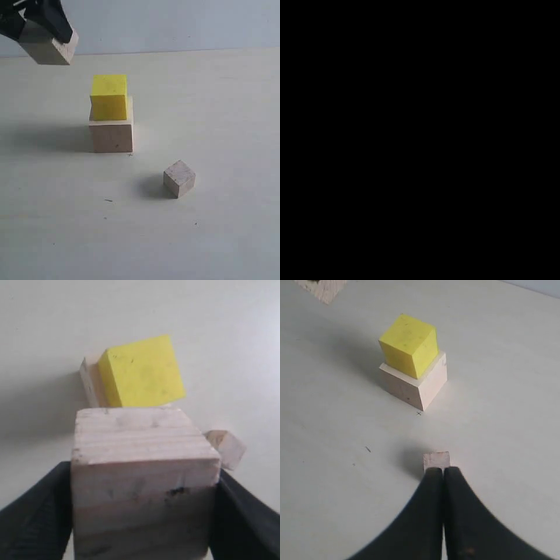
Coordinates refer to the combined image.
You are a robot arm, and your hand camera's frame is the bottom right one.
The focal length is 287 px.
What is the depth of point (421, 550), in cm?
6.3
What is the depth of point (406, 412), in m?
0.51
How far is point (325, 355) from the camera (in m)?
0.59
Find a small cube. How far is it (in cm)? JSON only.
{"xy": [436, 459], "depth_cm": 42.5}
